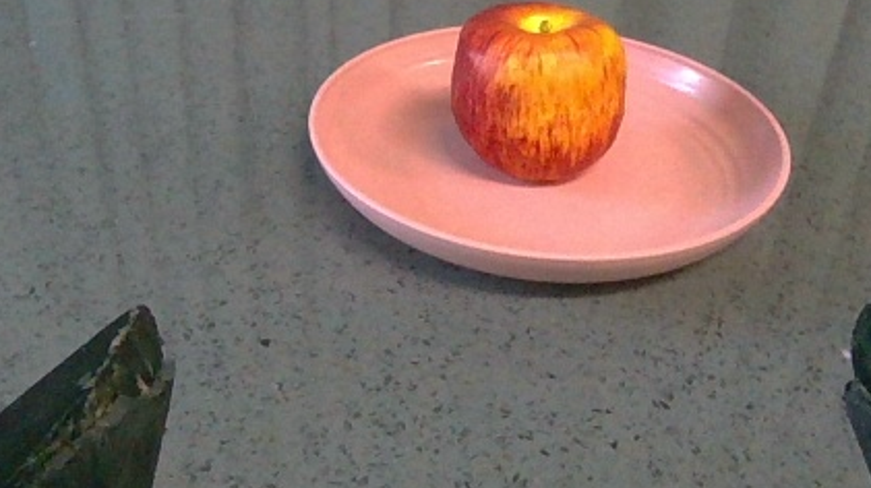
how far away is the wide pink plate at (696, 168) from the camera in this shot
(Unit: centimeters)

About 34.8 centimeters from the camera.

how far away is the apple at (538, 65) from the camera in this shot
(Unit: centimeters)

About 30.8 centimeters from the camera.

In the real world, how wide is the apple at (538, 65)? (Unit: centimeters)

Around 6.7 centimeters across.

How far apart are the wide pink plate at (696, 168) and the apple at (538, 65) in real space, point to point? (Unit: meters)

0.092 meters

